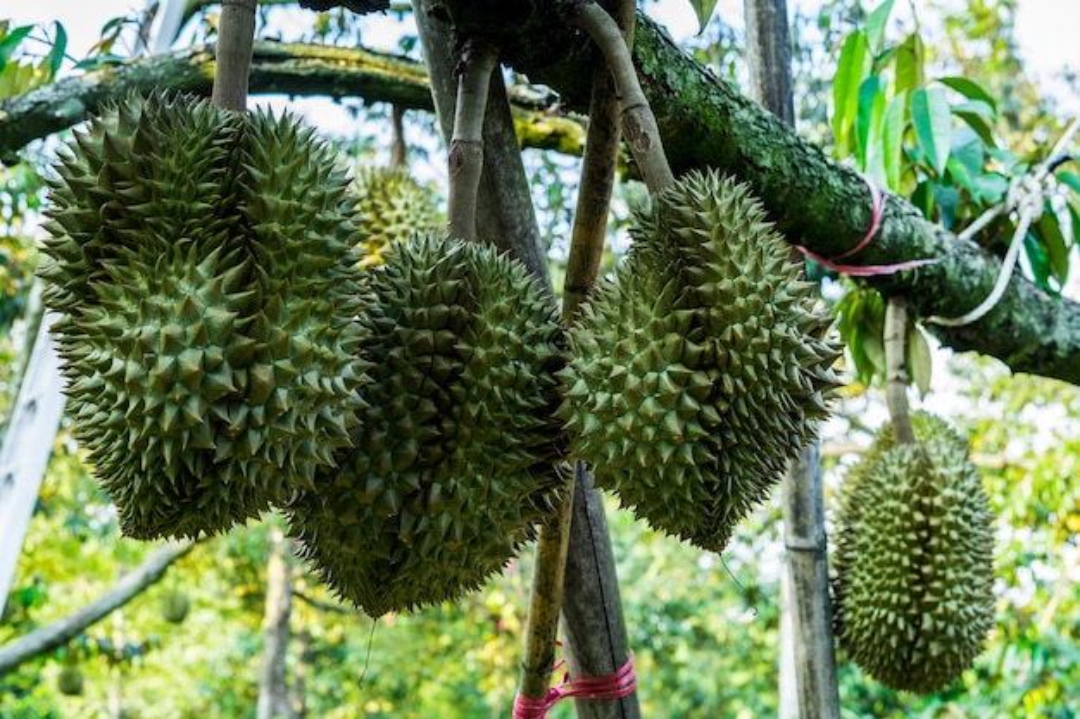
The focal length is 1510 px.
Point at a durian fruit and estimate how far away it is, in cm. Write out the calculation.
Location: (202, 307)
Edge pixels: (185, 97), (219, 528)
Size in the image = √((219 − 185)² + (528 − 97)²) = 432 px
True size ≈ 27.4 cm
Distance from the camera = focal length × true size / size in the image = 1510 × 27.4 / 432 = 95.8 cm
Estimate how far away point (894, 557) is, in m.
1.58
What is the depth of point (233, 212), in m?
0.99
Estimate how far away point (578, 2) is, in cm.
105.1
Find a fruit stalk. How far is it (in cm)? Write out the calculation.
Location: (468, 138)
Edge pixels: (459, 238), (477, 40)
Size in the image = √((477 − 459)² + (238 − 40)²) = 199 px
True size ≈ 14.1 cm
Distance from the camera = focal length × true size / size in the image = 1510 × 14.1 / 199 = 107.0 cm
